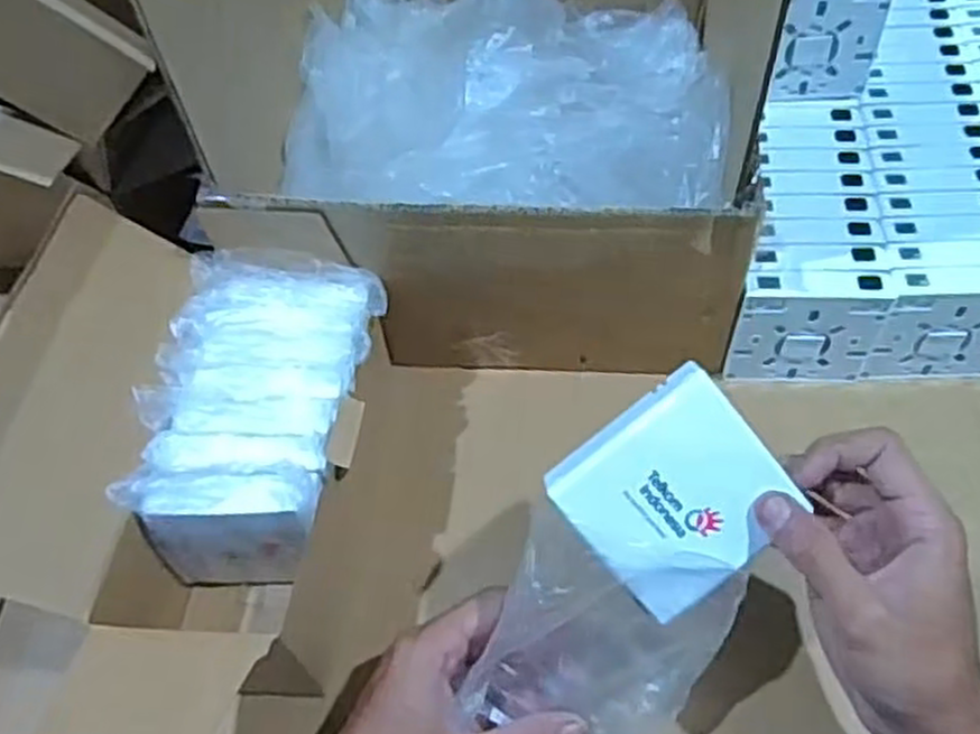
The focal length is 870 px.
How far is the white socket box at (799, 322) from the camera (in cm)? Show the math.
Edges: (730, 343), (892, 353)
Physical span ≈ 10.1 cm
Span in the image = √((892 - 730)² + (353 - 343)²) = 162 px
Depth = focal length × physical span / span in the image = 870 × 10.1 / 162 = 54.2 cm
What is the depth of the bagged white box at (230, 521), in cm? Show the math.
Edges: (112, 498), (321, 492)
Physical span ≈ 10.9 cm
Span in the image = √((321 - 112)² + (498 - 492)²) = 209 px
Depth = focal length × physical span / span in the image = 870 × 10.9 / 209 = 45.4 cm
